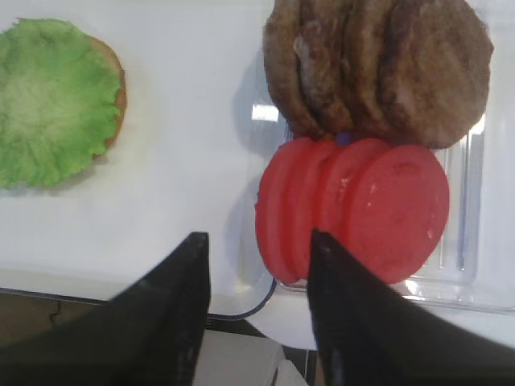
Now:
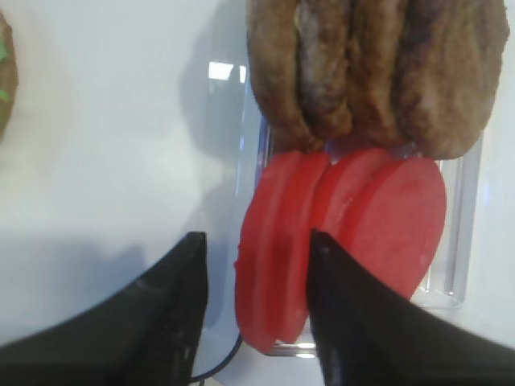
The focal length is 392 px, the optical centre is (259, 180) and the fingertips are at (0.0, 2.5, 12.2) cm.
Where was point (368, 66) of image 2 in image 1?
[356, 75]
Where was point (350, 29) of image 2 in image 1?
[341, 52]
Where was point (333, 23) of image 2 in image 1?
[318, 47]
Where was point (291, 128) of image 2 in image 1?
[300, 121]
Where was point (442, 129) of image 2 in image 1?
[422, 119]
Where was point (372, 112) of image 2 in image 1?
[364, 109]
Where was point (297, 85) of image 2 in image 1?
[300, 89]
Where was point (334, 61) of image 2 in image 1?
[322, 71]
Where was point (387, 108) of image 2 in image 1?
[374, 105]
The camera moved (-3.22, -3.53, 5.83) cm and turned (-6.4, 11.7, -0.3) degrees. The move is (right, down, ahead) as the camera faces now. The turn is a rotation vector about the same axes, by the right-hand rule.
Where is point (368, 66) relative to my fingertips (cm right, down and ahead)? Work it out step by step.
Same point in image 1: (356, 75)
Lens distortion: small
With the camera's turn undone = (356, 75) rotated by (6.4, -11.7, 0.3) degrees = (277, 31)
Parallax in x = 277 - 368 = -91 px
Pixels from centre = 277 - 259 = 18 px
Depth = (focal length · move right - pixels from centre · move ahead) / parallax = (392 · (-3.22) - 18 · 5.83) / (-91) = (-1262.24 - 104.94) / (-91) = -1367.18 / (-91) = 15.0 cm
Right of the camera = (x - centre x) · depth / focal length = (368 - 259) · 15.0 / 392 = 4.2 cm
Down from the camera = (y - centre y) · depth / focal length = (66 - 180) · 15.0 / 392 = -4.4 cm
From the fingertips = (right, down, depth) - fingertips = (4.2, -4.4, 15.0) - (0.0, 2.5, 12.2) = (4.2, -6.9, 2.8) cm
Would closing now pinch that exact spot? no
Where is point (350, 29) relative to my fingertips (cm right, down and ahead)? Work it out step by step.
Same point in image 1: (341, 52)
Lens distortion: small
With the camera's turn undone = (341, 52) rotated by (6.4, -11.7, 0.3) degrees = (262, 5)
Parallax in x = 262 - 350 = -88 px
Pixels from centre = 262 - 259 = 3 px
Depth = (focal length · move right - pixels from centre · move ahead) / parallax = (392 · (-3.22) - 3 · 5.83) / (-88) = (-1262.24 - 17.49) / (-88) = -1279.73 / (-88) = 14.5 cm
Right of the camera = (x - centre x) · depth / focal length = (350 - 259) · 14.5 / 392 = 3.4 cm
Down from the camera = (y - centre y) · depth / focal length = (29 - 180) · 14.5 / 392 = -5.6 cm
From the fingertips = (right, down, depth) - fingertips = (3.4, -5.6, 14.5) - (0.0, 2.5, 12.2) = (3.4, -8.1, 2.3) cm
Would closing now pinch that exact spot? no
